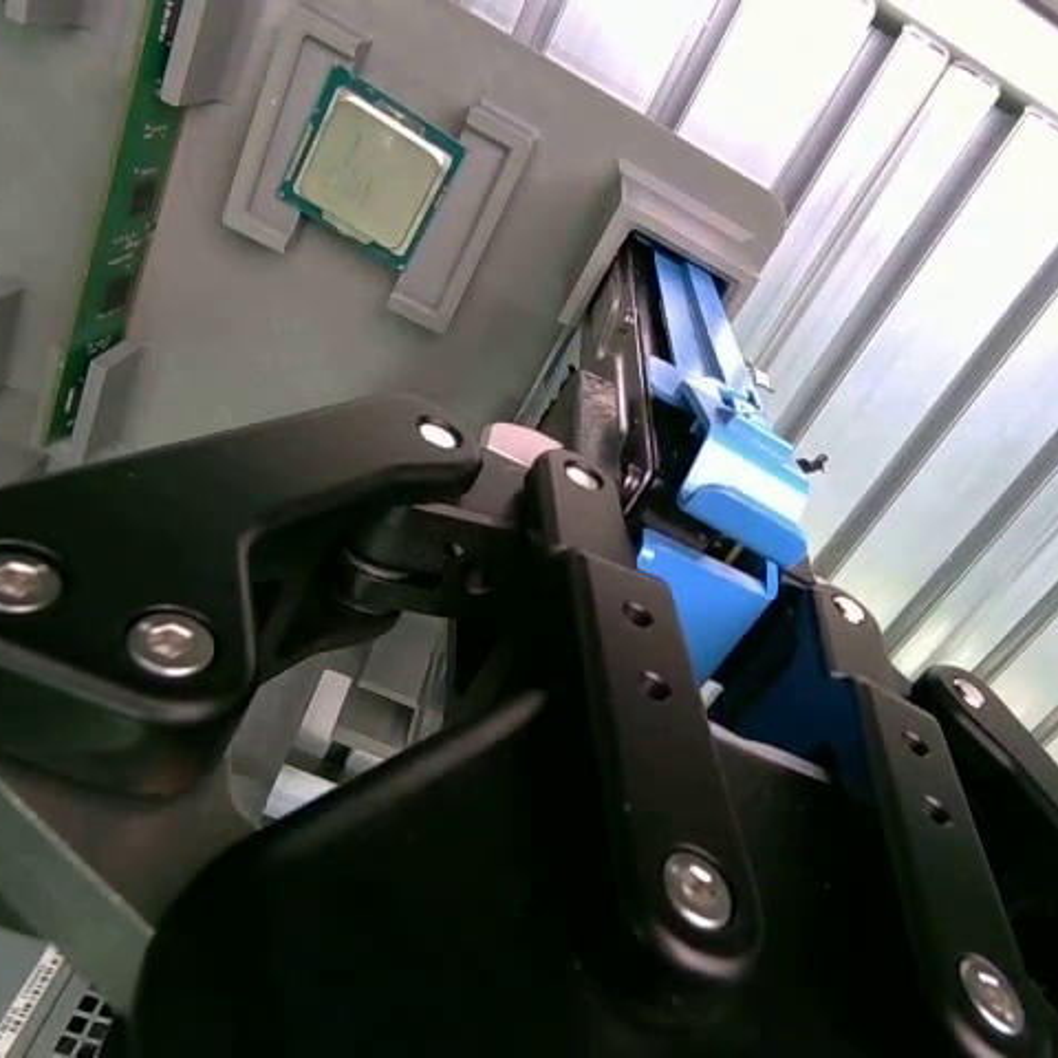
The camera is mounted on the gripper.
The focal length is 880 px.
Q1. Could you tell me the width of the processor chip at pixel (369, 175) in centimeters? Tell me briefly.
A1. 3.6 centimetres wide.

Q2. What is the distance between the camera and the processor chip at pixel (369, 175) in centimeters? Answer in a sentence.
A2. That's 22.2 centimetres.

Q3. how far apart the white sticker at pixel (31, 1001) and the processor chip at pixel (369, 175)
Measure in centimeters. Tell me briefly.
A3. Roughly 24.6 centimetres.

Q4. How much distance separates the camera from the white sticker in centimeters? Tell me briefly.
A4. Roughly 24.2 centimetres from the viewpoint.

